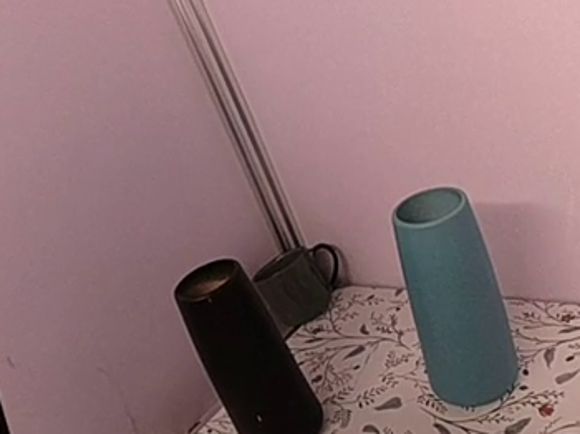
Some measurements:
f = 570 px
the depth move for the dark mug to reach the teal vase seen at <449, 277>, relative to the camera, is closer
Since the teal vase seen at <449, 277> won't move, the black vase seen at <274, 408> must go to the right in the image to meet it.
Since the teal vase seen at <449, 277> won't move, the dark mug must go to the right in the image to meet it.
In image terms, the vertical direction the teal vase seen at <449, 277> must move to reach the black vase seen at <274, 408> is down.
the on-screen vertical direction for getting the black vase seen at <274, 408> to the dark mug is up
